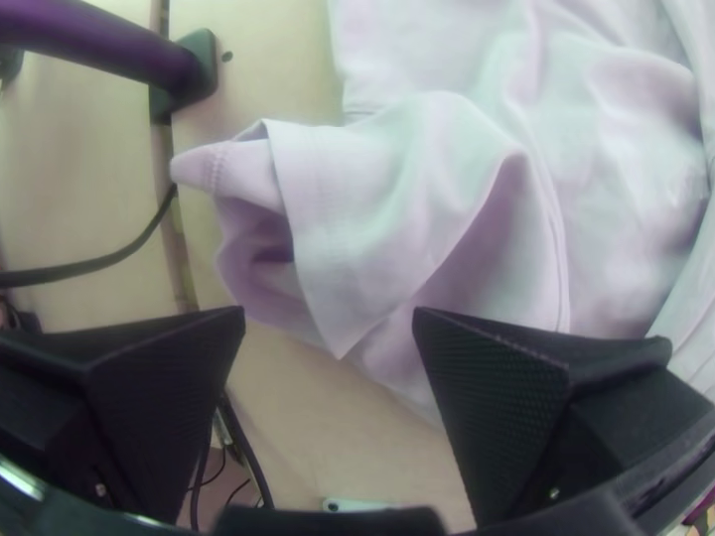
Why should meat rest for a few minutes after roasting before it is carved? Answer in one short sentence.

Resting helps the meat hold on to its juices when it is cut.

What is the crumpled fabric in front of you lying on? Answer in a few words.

A pale, flat surface.

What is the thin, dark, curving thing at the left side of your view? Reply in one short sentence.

It looks like a black cable.

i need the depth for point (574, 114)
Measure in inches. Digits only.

4.4

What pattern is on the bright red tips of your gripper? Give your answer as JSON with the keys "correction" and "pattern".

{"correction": "The gripper tips are black, not bright red.", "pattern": "a fine textured grid"}

